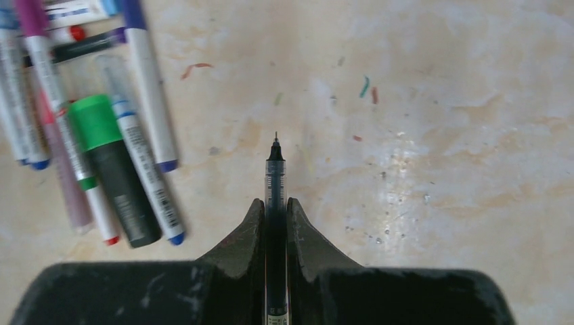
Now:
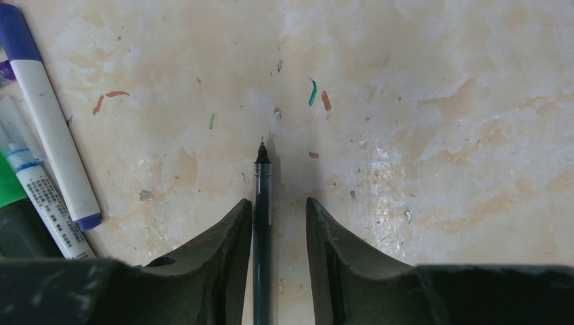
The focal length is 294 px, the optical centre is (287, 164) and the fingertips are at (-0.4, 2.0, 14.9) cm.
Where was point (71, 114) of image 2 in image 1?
[164, 77]
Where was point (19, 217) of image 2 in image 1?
[116, 154]
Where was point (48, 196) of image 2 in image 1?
[140, 140]
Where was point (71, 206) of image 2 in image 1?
[158, 151]
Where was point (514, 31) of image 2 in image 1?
[543, 59]
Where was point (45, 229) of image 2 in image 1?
[132, 166]
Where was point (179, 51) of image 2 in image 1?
[260, 37]
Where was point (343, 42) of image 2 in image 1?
[397, 49]
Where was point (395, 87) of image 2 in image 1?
[434, 92]
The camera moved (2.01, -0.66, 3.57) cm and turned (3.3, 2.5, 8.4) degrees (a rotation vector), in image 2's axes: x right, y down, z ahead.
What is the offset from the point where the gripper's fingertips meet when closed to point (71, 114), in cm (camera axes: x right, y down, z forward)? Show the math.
In image 1: (164, 77)
Lens distortion: small
Without the rotation = (164, 77) rotated by (-3.3, -2.5, -8.4) degrees = (140, 113)
Disparity in x = 140 − 71 = 69 px
Pixels from centre = 140 − 287 = -147 px
Depth = (focal length × move right − pixels from centre × move ahead) ÷ disparity = (294 × 2.01 − (-147) × 3.57) ÷ 69 = (590.94 − (-524.79)) ÷ 69 = 1115.73 ÷ 69 = 16.2 cm
Right of the camera ≈ -12.1 cm
Down from the camera ≈ -2.8 cm
Offset = (right, down, depth) − fingertips = (-12.1, -2.8, 16.2) − (-0.4, 2.0, 14.9) = (-11.7, -4.8, 1.3) cm
Between the fingers? no
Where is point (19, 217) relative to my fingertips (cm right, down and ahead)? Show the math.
In image 1: (116, 154)
Lens distortion: small
Without the rotation = (116, 154) rotated by (-3.3, -2.5, -8.4) degrees = (100, 198)
Disparity in x = 100 − 19 = 81 px
Pixels from centre = 100 − 287 = -187 px
Depth = (focal length × move right − pixels from centre × move ahead) ÷ disparity = (294 × 2.01 − (-187) × 3.57) ÷ 81 = (590.94 − (-667.59)) ÷ 81 = 1258.53 ÷ 81 = 15.5 cm
Right of the camera ≈ -14.3 cm
Down from the camera ≈ 2.9 cm
Offset = (right, down, depth) − fingertips = (-14.3, 2.9, 15.5) − (-0.4, 2.0, 14.9) = (-13.9, 0.9, 0.6) cm
Between the fingers? no
